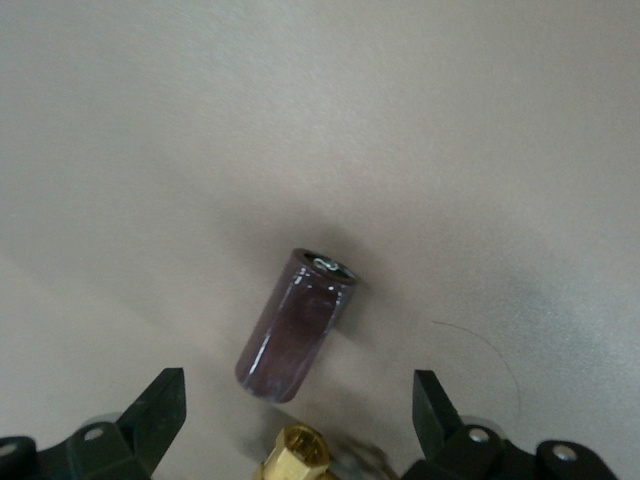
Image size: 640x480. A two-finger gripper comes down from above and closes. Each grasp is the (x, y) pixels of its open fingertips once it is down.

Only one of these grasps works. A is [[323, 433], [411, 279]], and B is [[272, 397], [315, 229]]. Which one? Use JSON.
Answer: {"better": "B", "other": "misses"}

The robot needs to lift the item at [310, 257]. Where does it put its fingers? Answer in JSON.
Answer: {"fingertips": [[246, 292], [347, 344]]}

